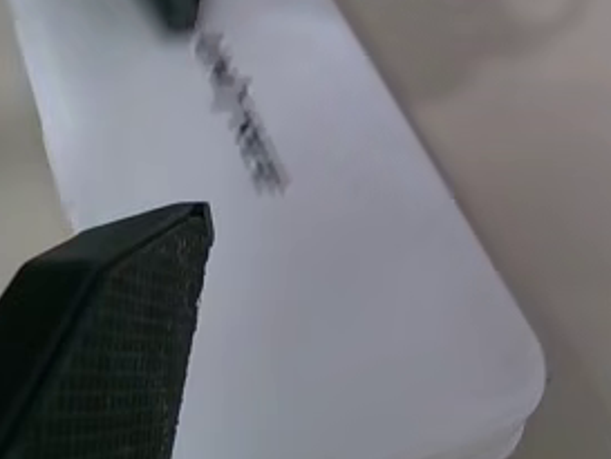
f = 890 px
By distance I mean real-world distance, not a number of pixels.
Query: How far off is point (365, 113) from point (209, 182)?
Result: 46 millimeters
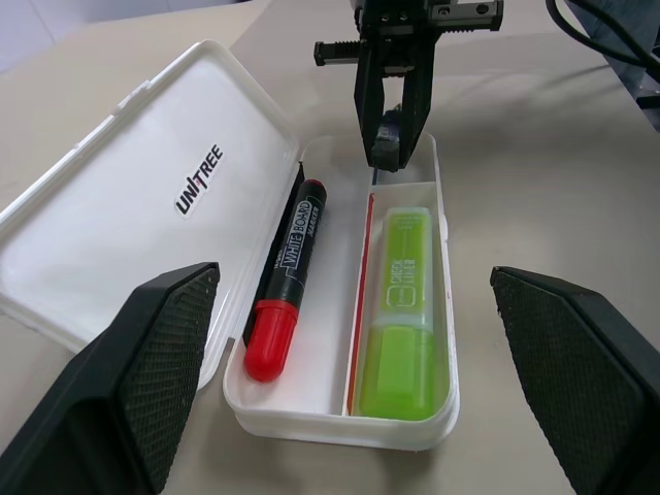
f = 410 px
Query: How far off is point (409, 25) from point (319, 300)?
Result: 149 millimeters
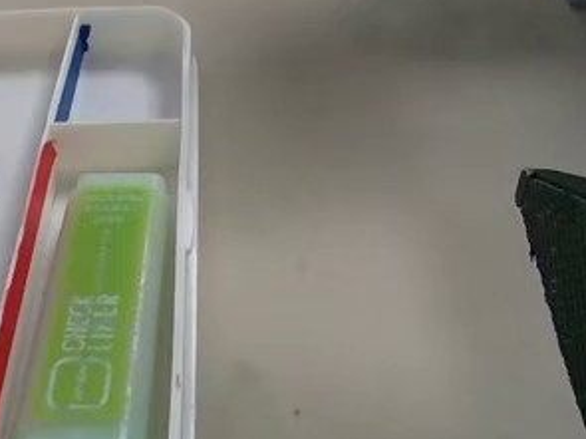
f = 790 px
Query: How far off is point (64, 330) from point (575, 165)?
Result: 139 millimeters
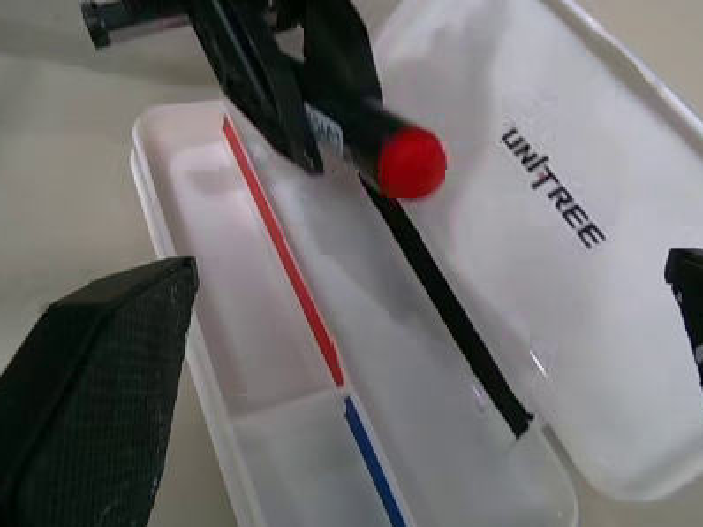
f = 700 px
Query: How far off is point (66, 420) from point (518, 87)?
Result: 193 millimeters
